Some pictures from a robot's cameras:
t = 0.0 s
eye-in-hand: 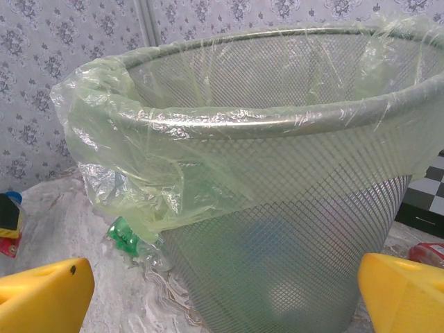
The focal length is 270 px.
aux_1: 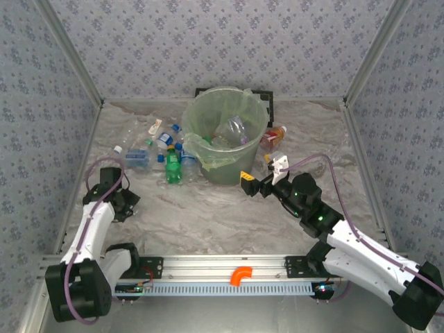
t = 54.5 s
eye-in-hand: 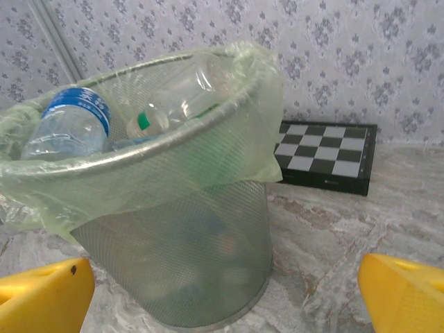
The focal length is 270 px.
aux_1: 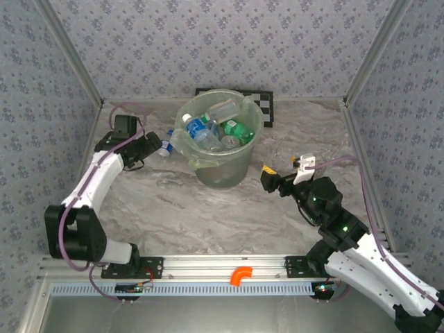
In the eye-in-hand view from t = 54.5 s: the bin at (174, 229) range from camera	21.5 cm
